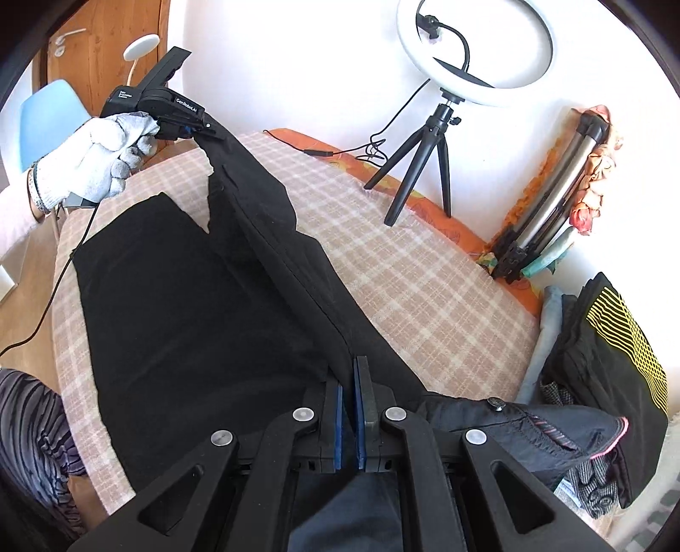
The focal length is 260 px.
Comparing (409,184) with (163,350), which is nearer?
(163,350)

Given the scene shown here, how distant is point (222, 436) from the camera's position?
64 millimetres

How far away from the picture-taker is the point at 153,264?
0.264 meters

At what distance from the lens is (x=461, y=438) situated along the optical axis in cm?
6.4

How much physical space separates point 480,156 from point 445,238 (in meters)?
0.154

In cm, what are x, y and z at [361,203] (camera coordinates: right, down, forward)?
(3.0, -14.2, 39.8)

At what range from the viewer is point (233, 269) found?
0.898ft

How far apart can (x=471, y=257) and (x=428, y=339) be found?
7.39 inches

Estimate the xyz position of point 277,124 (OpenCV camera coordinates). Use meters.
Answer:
(-0.194, -0.503, 0.645)

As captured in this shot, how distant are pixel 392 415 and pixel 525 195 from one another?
1.289ft

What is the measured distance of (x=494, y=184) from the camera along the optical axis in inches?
13.60

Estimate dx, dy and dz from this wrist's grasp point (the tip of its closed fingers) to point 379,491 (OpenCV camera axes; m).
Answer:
(0.029, 0.126, 0.038)

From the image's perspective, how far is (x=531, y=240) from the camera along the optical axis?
0.929ft

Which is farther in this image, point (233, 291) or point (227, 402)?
point (233, 291)

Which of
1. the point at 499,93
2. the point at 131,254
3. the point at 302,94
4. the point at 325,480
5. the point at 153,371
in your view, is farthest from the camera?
the point at 302,94

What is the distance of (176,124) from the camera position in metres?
0.222

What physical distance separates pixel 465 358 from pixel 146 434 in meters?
0.334

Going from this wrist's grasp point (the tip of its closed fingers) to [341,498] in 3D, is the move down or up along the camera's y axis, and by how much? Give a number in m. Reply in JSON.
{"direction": "down", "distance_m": 0.127}

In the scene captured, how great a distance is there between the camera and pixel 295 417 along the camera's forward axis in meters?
0.076

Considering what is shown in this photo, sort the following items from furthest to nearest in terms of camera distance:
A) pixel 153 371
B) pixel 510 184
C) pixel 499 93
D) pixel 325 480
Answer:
pixel 510 184 → pixel 499 93 → pixel 153 371 → pixel 325 480

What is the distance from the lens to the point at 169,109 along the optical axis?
177mm

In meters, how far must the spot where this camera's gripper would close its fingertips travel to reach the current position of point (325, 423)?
0.053

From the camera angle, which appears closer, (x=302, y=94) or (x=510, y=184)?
(x=510, y=184)

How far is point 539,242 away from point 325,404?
36.1cm

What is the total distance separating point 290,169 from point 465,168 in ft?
1.021

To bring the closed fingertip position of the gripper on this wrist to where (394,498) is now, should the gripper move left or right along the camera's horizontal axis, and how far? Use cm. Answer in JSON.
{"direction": "right", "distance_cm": 4.2}

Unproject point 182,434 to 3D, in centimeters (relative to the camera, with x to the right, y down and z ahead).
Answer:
(-13.6, 12.0, 16.8)
